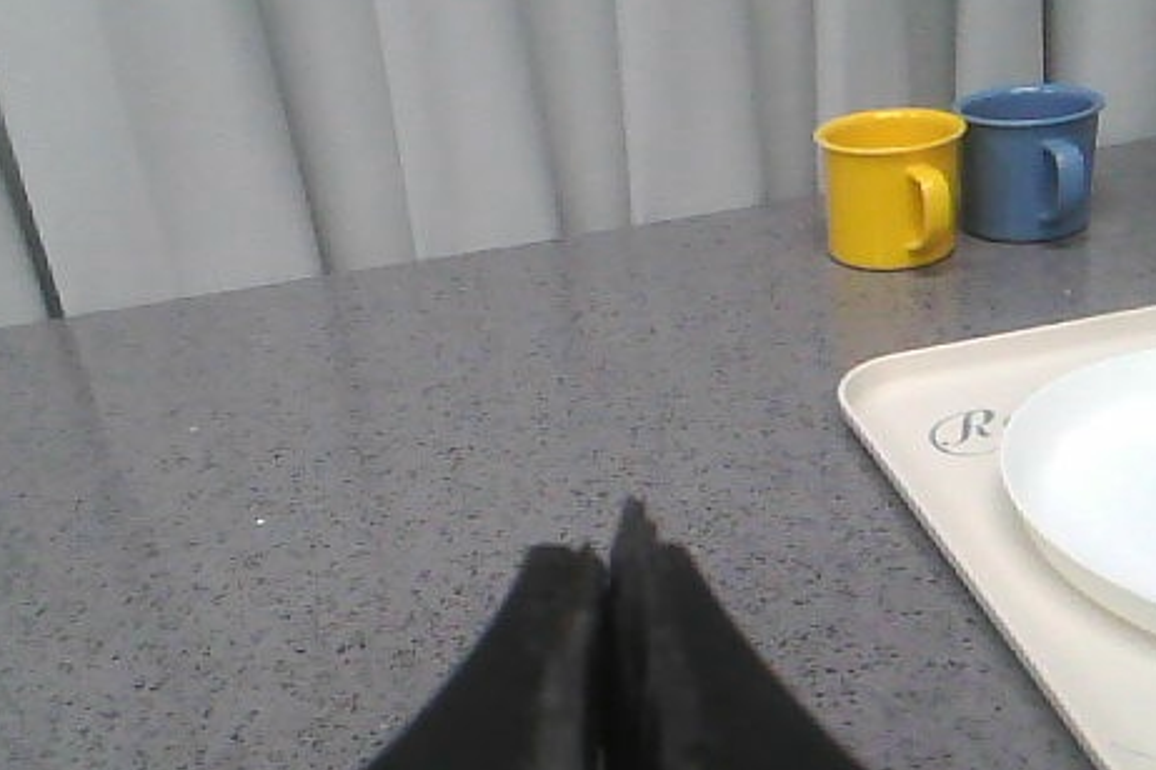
Question: Measured side to side, is the blue mug larger than 0.04 m?
Answer: yes

Question: How far away does the blue mug sit from the point where this was shot?
Answer: Depth: 0.628 m.

